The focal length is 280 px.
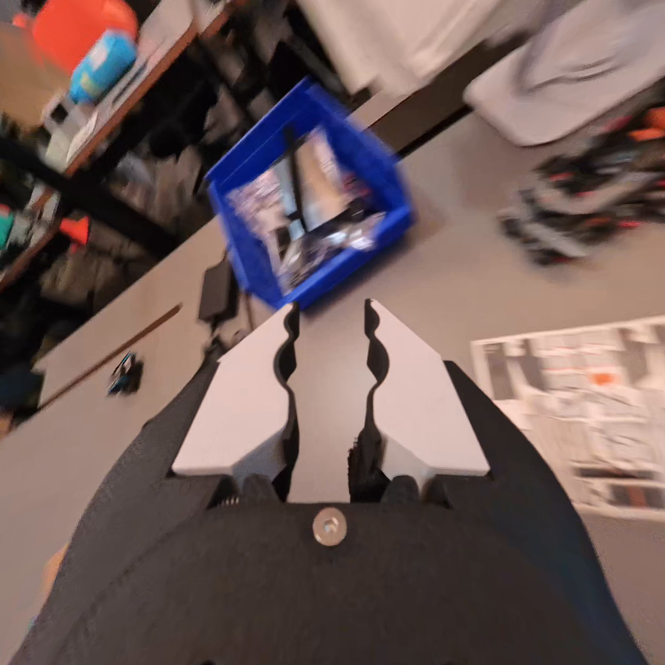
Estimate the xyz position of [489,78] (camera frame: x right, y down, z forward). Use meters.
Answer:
(0.216, -0.348, 0.383)

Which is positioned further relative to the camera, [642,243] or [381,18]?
[642,243]

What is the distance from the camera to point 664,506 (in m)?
0.199

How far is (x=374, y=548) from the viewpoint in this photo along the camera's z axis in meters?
0.046

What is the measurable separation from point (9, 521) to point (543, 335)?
103.3cm

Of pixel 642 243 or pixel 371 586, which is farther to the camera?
pixel 642 243

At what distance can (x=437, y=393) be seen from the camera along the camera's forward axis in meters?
0.081

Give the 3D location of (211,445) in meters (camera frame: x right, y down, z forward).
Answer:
(-0.029, 0.027, 0.067)

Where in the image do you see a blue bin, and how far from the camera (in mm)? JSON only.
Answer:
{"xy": [360, 251], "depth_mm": 337}

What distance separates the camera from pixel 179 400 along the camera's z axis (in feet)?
0.258

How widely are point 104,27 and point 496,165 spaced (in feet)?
6.564

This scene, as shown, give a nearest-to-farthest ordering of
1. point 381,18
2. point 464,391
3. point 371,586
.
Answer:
point 371,586 → point 464,391 → point 381,18

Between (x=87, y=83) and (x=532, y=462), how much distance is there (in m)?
2.148

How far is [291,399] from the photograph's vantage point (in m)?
0.079

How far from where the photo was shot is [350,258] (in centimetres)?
34.0

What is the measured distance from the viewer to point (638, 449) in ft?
0.702

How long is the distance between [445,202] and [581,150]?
0.135m

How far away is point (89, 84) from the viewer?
4.413ft
